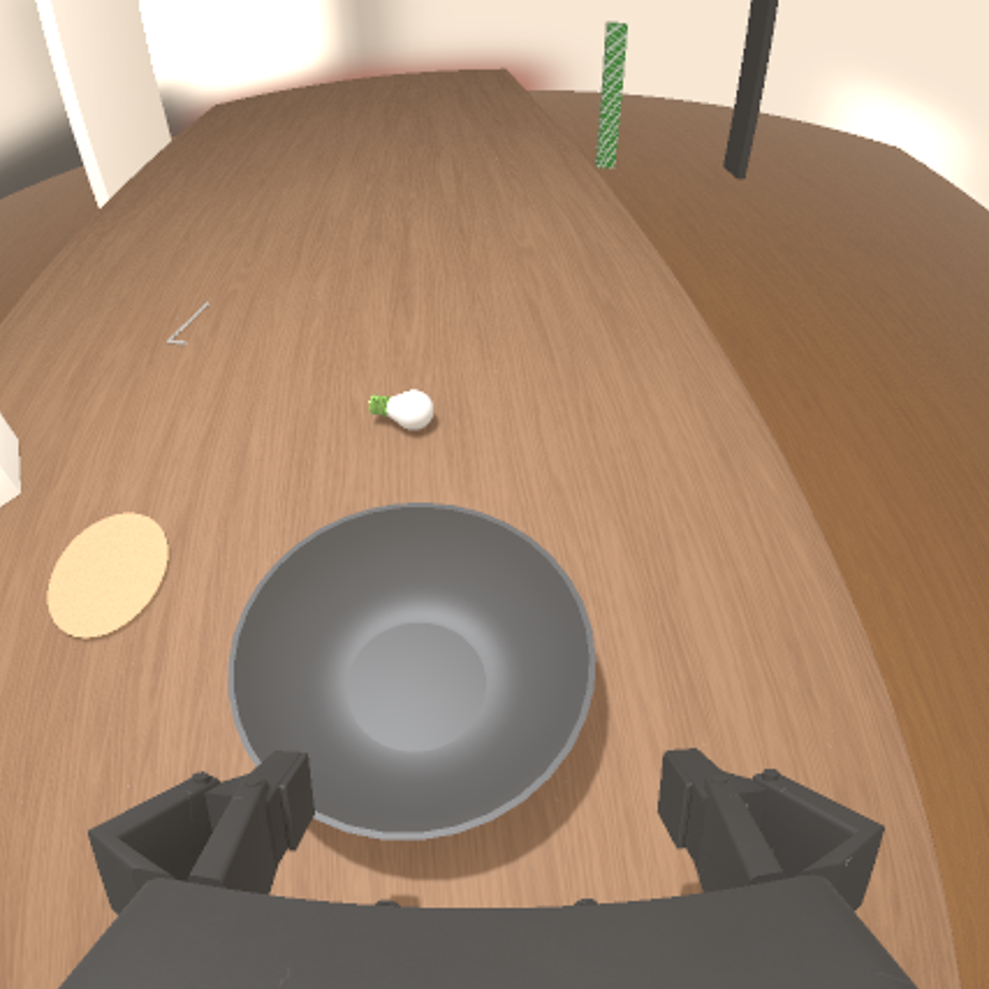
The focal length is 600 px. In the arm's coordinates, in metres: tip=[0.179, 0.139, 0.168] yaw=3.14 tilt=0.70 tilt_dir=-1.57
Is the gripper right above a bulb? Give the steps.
Bulb: pixel (404, 408)
Where the gripper would land if lowered vertically: (487, 837)
Offset right in the picture ≈ -0.052 m
Offset up in the picture ≈ 0.261 m
Picture right, in the arm's axes = (cos(yaw), sin(yaw)) = (cos(3.14), sin(3.14)) = (-1.000, 0.002)
Picture up, in the arm's axes = (-sin(yaw), cos(yaw)) = (-0.002, -1.000)
Move = offset right * picture right + offset up * picture up = -0.052 * (-1.000, 0.002) + 0.261 * (-0.002, -1.000) = (0.051, -0.261) m
New position = tip + move = (0.179, 0.139) + (0.051, -0.261) = (0.230, -0.122) m
Length of the move = sqrt(0.051^2 + (-0.261)^2) = 0.266 m
Lined up (within 0.02 m)? 0.266 >= 0.02, so no
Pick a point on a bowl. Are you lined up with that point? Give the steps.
Bowl: pixel (415, 668)
Where the gripper would land if lowered vertically: (487, 837)
Offset right in the picture ≈ -0.036 m
Offset up in the picture ≈ 0.086 m
Picture right, in the arm's axes = (cos(yaw), sin(yaw)) = (cos(3.14), sin(3.14)) = (-1.000, 0.002)
Picture up, in the arm's axes = (-sin(yaw), cos(yaw)) = (-0.002, -1.000)
Move = offset right * picture right + offset up * picture up = -0.036 * (-1.000, 0.002) + 0.086 * (-0.002, -1.000) = (0.036, -0.086) m
New position = tip + move = (0.179, 0.139) + (0.036, -0.086) = (0.215, 0.053) m
Length of the move = sqrt(0.036^2 + (-0.086)^2) = 0.093 m
Lined up (within 0.02 m)? 0.093 >= 0.02, so no
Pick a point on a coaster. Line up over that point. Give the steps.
Coaster: pixel (110, 577)
Where the gripper would land if lowered vertically: (487, 837)
Offset right in the picture ≈ -0.242 m
Offset up in the picture ≈ 0.142 m
Picture right, in the arm's axes = (cos(yaw), sin(yaw)) = (cos(3.14), sin(3.14)) = (-1.000, 0.002)
Picture up, in the arm's axes = (-sin(yaw), cos(yaw)) = (-0.002, -1.000)
Move = offset right * picture right + offset up * picture up = -0.242 * (-1.000, 0.002) + 0.142 * (-0.002, -1.000) = (0.242, -0.142) m
New position = tip + move = (0.179, 0.139) + (0.242, -0.142) = (0.421, -0.003) m
Length of the move = sqrt(0.242^2 + (-0.142)^2) = 0.281 m
Lined up already (within 0.02 m)? 0.281 >= 0.02, so no
